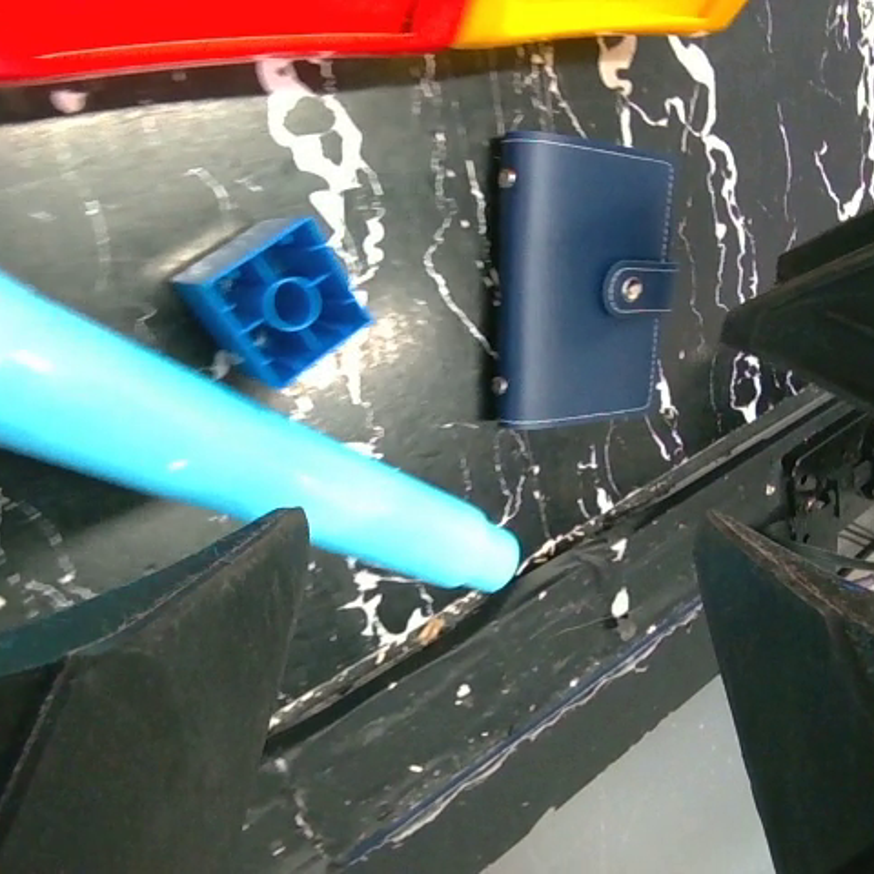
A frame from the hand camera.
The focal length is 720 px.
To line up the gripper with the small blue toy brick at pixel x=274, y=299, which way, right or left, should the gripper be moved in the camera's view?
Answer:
left
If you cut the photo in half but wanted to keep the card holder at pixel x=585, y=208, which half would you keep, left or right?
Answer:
right
